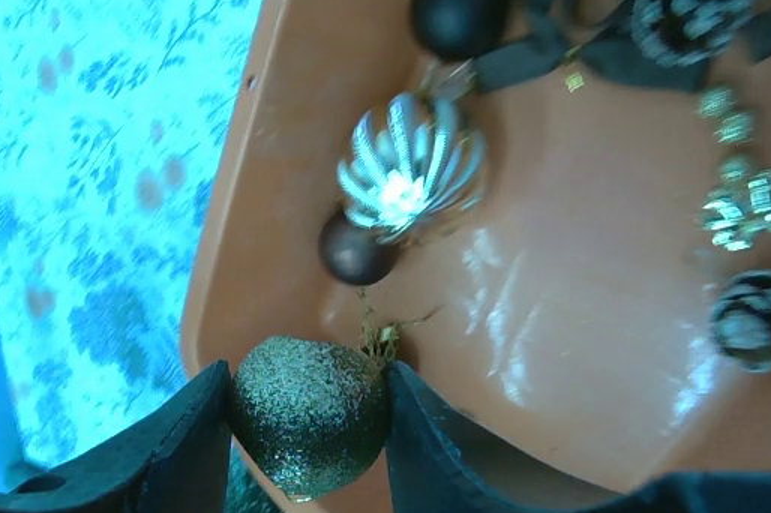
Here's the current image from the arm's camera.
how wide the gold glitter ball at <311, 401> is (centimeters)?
3.7 cm
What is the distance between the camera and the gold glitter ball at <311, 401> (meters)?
0.124 m
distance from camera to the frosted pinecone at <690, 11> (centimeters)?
22.1 cm
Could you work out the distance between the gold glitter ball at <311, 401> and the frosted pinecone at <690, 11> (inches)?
8.6 in
